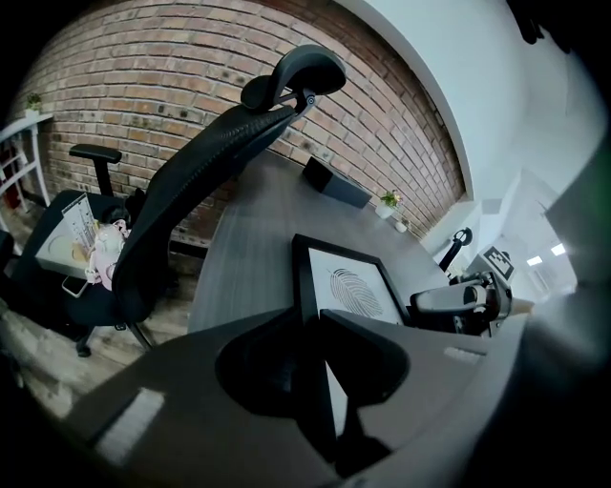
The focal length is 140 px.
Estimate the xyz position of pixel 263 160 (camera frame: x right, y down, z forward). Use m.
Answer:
(-0.132, -0.236, 0.382)

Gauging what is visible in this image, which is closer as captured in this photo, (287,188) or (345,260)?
(345,260)

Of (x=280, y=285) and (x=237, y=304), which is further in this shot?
(x=280, y=285)

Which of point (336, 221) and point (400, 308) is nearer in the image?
point (400, 308)

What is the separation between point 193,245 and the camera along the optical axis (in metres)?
0.71

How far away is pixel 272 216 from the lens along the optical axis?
0.20 m

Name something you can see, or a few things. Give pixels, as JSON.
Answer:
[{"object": "red brick wall", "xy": [143, 86]}]

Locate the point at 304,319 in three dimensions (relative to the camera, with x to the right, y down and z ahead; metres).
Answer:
(-0.003, 0.064, 0.107)

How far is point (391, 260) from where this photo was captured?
12.53 inches

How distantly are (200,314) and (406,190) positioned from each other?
3.598ft

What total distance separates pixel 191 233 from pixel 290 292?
814mm

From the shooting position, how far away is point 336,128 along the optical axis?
0.50 metres

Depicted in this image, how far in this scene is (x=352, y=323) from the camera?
73 mm

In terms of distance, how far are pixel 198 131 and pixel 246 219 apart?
1.833 ft

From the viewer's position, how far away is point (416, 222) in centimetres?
108.7

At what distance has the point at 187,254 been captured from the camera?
29.43 inches

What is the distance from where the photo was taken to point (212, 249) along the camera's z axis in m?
0.11

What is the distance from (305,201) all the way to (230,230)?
0.20 metres
